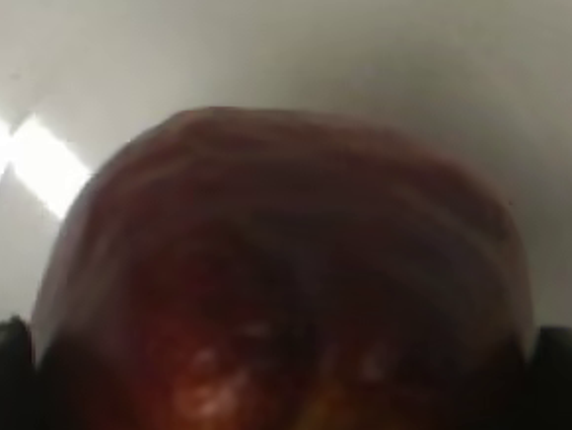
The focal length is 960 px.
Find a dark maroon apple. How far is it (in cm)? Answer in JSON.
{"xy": [281, 312], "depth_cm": 9.6}
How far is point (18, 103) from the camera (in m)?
0.183
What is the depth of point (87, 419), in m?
0.101
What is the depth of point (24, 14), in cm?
18.0
